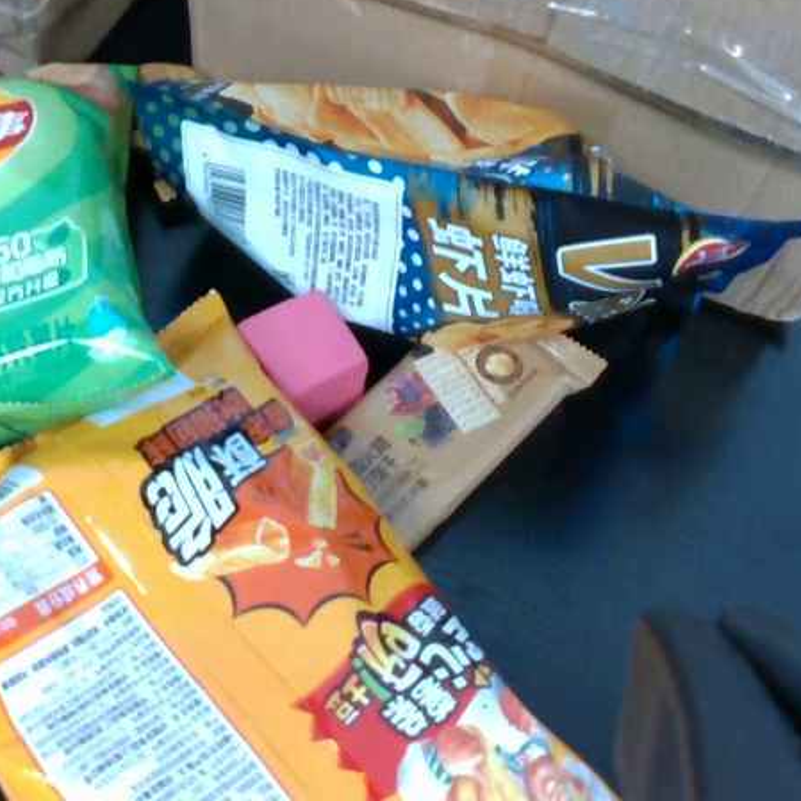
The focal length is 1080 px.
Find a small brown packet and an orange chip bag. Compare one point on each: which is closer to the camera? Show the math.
Small brown packet: pixel (429, 434), depth ≈ 40.3 cm
Orange chip bag: pixel (179, 609), depth ≈ 30.9 cm
Compare the depths: 30.9 < 40.3
Closer to the camera: orange chip bag
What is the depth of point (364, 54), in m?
0.430
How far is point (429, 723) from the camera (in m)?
0.296
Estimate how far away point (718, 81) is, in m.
0.361
